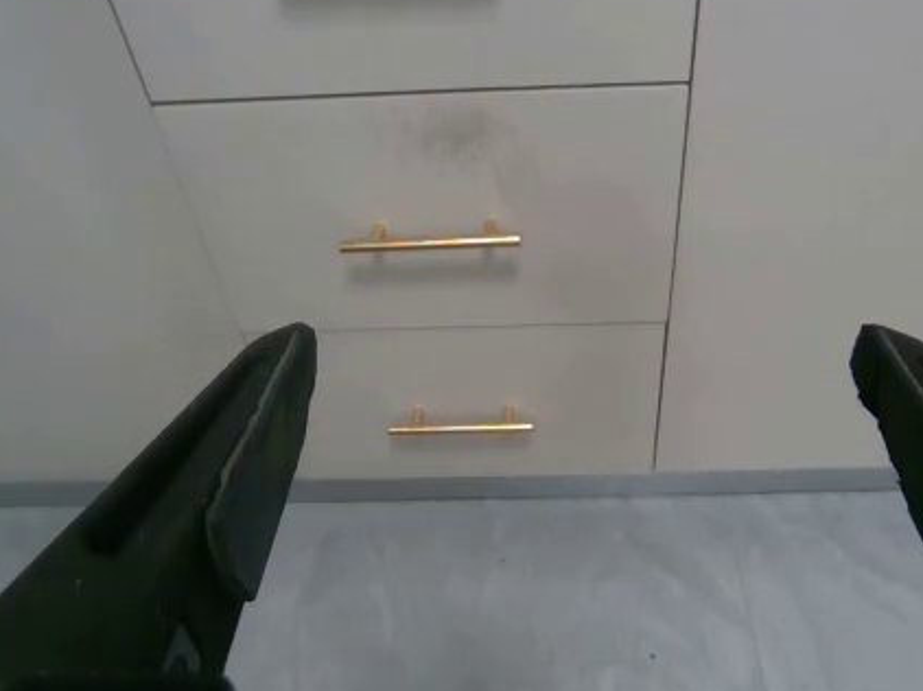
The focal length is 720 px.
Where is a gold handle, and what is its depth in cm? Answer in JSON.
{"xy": [504, 427], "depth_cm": 77.3}
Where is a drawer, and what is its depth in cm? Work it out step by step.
Location: (552, 162)
Endpoints: (201, 218), (675, 203)
Span in the image = √((675 - 201)² + (218 - 203)²) = 474 px
Actual span ≈ 40.7 cm
Distance = focal length × actual span / span in the image = 720 × 40.7 / 474 = 61.8 cm
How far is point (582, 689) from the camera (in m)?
0.755
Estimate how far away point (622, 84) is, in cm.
53.6
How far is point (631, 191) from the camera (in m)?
0.596
